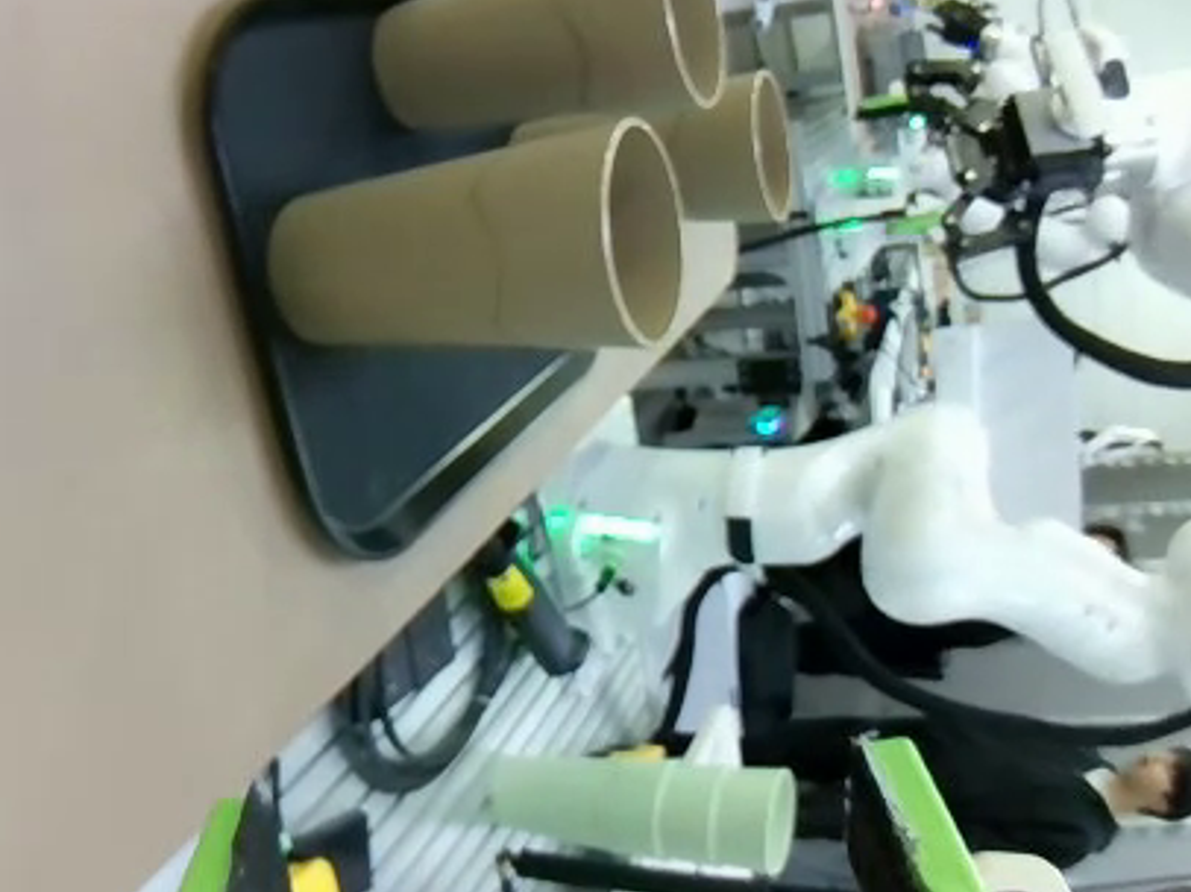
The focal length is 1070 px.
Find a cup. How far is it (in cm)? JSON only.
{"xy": [605, 24], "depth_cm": 44.1}
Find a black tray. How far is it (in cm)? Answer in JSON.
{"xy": [388, 426], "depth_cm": 51.6}
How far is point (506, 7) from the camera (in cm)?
46.5
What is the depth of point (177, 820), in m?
0.379
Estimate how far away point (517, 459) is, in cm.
63.1
